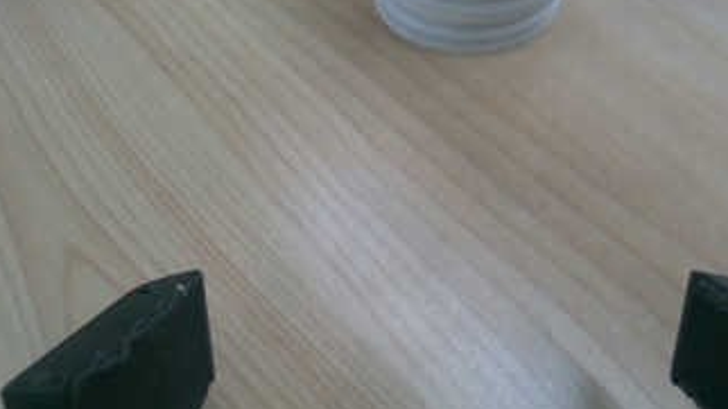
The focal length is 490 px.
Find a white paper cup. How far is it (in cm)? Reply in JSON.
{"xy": [466, 21], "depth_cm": 16.7}
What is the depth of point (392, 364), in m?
0.122
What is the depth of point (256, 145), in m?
0.160
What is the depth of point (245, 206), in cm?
14.7
